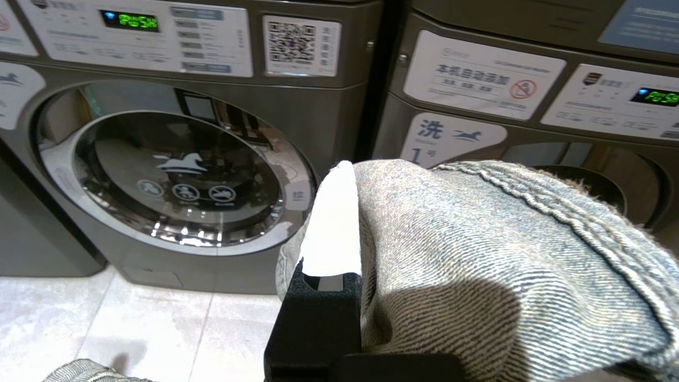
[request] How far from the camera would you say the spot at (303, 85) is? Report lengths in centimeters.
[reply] Roughly 56.9 centimeters.
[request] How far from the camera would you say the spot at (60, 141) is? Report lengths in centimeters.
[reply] Roughly 68.2 centimeters.
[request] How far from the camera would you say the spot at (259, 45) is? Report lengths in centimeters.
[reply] Roughly 51.2 centimeters.
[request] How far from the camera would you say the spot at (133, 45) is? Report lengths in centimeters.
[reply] Roughly 50.7 centimeters.
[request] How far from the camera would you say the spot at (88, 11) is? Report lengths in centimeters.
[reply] Roughly 46.8 centimeters.
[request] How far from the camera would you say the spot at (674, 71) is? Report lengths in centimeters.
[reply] Roughly 47.2 centimeters.
